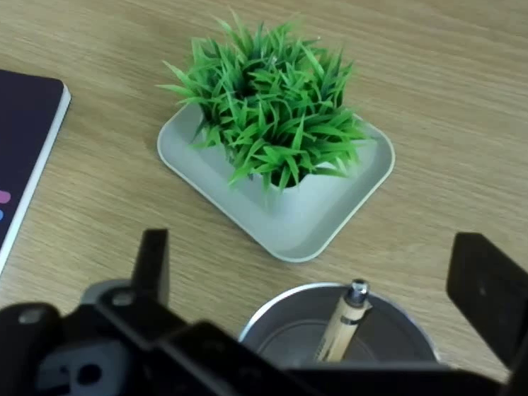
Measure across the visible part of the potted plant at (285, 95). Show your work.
True size ≈ 9.0 cm
Opposite edges: (199, 147), (342, 62)
Size in the image = sqrt((342 - 199)^2 + (147 - 62)^2) = 166 px
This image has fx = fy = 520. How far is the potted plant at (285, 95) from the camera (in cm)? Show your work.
Distance = focal length * true size / size in the image = 520 * 9.0 / 166 = 28.2 cm
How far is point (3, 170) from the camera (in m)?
0.364
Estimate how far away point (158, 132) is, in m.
0.370
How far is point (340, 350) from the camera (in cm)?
21.9
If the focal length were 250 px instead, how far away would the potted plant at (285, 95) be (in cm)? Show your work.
Distance = focal length * true size / size in the image = 250 * 9.0 / 166 = 13.6 cm
